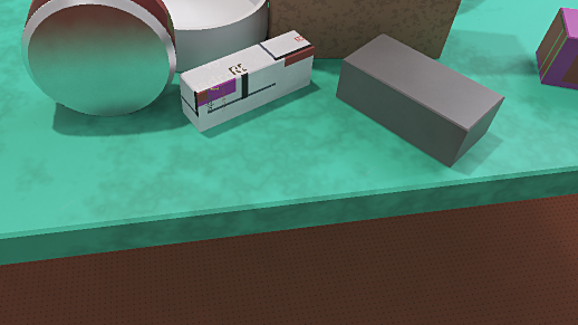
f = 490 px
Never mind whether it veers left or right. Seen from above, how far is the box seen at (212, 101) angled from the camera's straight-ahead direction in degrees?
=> 49°
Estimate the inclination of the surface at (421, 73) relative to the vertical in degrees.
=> 90°
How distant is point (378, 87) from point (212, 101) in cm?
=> 10.0 cm
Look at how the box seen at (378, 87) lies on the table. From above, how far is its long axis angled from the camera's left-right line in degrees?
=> 43°
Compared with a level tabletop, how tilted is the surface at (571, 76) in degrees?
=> 90°
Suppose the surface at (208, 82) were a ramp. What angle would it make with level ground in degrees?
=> 1°
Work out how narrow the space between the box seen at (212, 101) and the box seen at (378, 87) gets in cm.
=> 2.0 cm
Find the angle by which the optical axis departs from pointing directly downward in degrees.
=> 42°
